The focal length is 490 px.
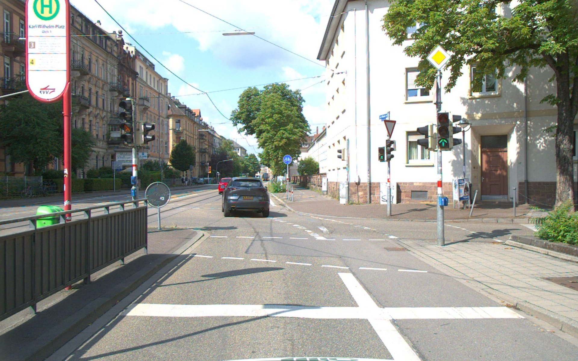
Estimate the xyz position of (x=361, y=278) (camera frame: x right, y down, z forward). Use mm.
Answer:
(1084, 1550, 7820)

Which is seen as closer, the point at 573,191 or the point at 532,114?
the point at 573,191

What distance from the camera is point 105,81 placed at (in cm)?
6318

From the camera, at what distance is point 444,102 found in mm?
23522

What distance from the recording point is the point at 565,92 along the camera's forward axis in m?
17.9

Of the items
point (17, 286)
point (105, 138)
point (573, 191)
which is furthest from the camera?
point (105, 138)

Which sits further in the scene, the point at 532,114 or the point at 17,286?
the point at 532,114

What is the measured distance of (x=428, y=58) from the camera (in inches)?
455

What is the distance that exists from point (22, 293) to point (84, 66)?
57.8 meters

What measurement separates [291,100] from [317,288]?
191 feet

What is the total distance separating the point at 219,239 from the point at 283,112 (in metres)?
42.0

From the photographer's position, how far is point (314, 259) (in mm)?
9541

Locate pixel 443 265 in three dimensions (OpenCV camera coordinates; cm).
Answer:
(276, 153, 893)

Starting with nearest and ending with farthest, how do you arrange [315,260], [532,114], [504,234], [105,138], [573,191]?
[315,260], [504,234], [573,191], [532,114], [105,138]

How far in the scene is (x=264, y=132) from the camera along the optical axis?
64111 millimetres

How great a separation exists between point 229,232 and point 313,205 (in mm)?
13396

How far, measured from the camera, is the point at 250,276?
772 cm

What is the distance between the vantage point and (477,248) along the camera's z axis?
1075 cm

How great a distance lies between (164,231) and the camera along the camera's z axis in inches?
526

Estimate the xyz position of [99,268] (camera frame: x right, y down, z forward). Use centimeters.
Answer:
(-270, 121, 677)

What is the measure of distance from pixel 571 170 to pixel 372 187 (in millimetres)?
8894

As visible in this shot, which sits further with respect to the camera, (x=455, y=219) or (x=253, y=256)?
(x=455, y=219)

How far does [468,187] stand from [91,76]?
50550mm
